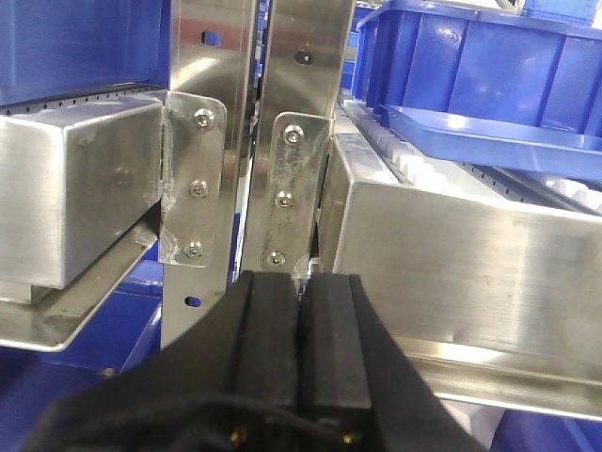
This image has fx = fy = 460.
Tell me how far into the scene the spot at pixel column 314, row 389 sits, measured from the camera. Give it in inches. 2.9 inches
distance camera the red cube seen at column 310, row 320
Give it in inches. not found
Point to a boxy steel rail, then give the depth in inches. column 76, row 188, 8.1 inches
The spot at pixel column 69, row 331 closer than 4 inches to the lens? no
